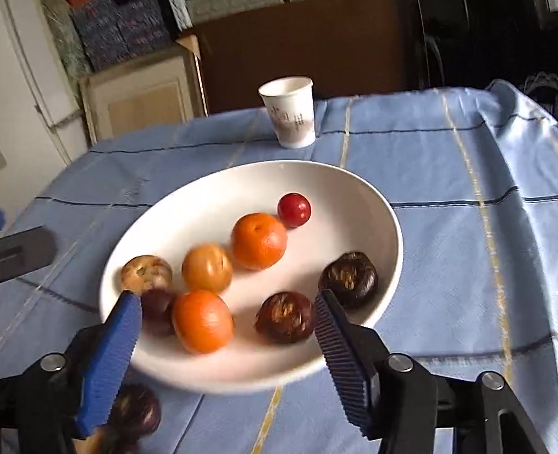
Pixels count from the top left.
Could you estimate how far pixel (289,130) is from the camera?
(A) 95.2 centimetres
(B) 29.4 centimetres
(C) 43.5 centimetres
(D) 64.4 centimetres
C
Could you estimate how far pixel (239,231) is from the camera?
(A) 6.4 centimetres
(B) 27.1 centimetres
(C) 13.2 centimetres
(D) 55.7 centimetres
B
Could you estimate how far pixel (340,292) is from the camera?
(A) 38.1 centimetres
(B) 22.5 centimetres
B
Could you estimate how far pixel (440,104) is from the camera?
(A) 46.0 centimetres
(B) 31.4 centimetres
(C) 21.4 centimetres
A
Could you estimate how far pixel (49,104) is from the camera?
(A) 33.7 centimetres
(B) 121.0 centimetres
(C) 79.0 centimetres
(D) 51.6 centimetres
B
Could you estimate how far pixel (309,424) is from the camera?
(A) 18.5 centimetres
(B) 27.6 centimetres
A
